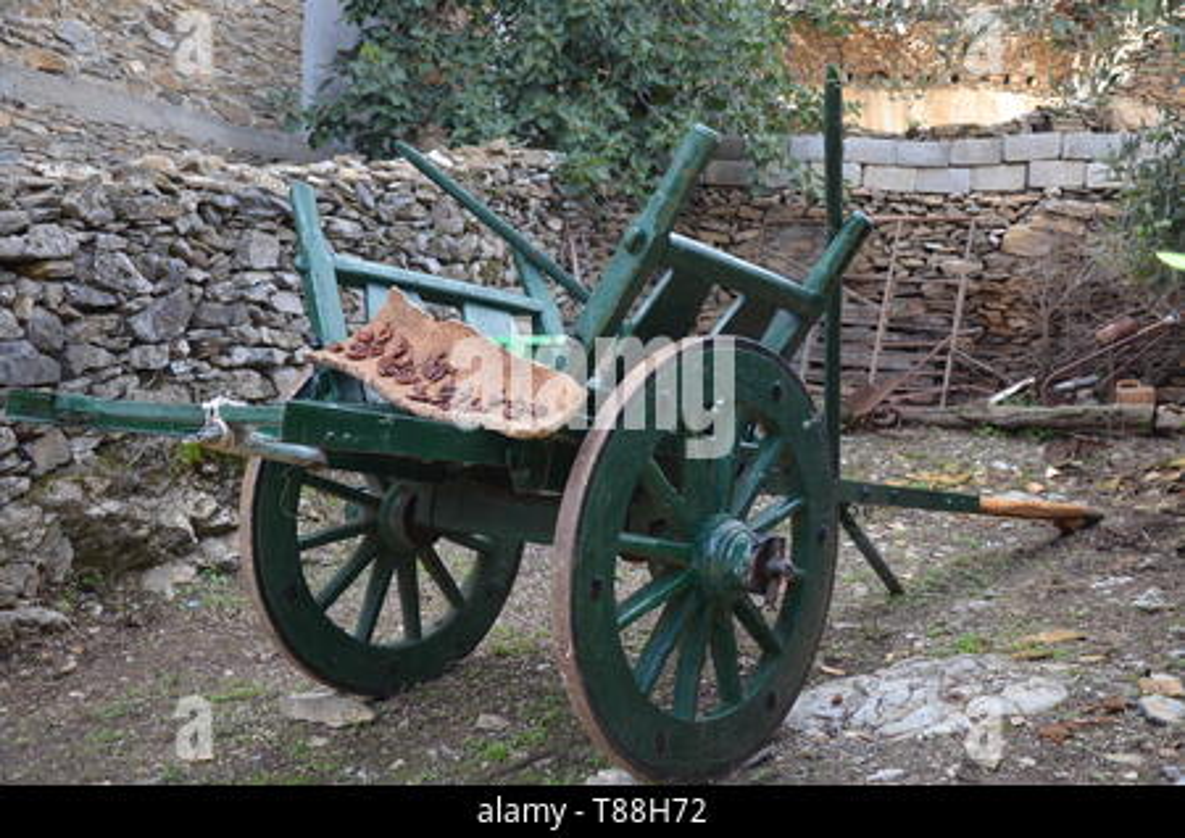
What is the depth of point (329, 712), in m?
3.361
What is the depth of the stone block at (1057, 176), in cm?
811.7
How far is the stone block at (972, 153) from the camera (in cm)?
839.1
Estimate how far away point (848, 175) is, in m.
8.578
